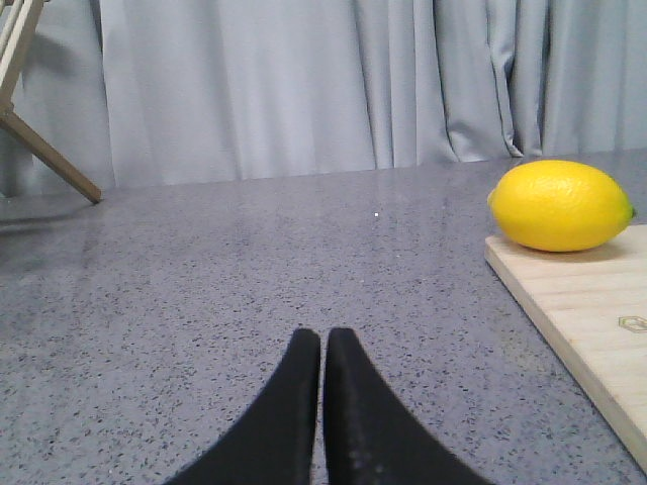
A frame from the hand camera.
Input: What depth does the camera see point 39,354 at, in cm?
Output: About 32 centimeters
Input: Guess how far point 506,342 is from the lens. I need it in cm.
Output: About 29 centimeters
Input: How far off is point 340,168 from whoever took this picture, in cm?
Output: About 71 centimeters
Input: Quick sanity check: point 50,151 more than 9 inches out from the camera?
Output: Yep
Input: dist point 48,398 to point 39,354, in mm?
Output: About 54 millimeters
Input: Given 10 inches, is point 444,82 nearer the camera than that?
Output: Nope
